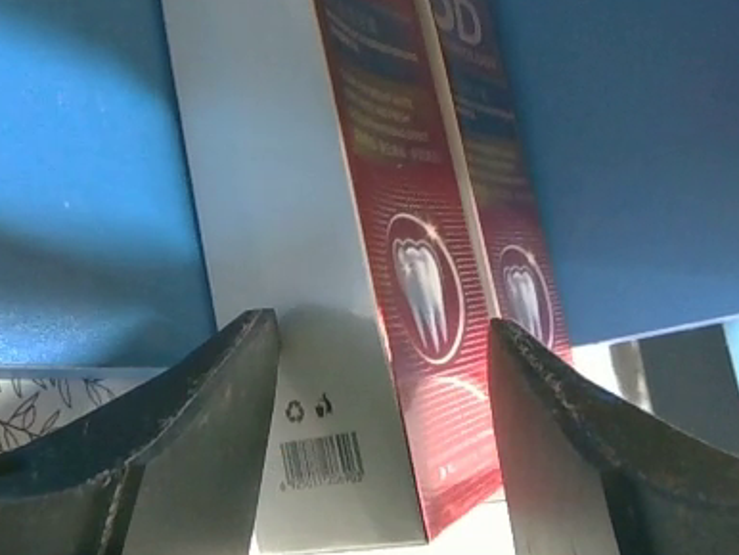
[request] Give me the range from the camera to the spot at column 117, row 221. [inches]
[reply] 5.9in
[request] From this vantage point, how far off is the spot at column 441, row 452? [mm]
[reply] 147mm
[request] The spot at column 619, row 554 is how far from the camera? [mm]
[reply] 64mm
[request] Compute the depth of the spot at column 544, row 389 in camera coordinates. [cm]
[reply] 10.2cm
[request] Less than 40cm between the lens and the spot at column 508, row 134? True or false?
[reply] true
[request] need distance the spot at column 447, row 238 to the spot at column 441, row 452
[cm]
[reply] 5.0cm
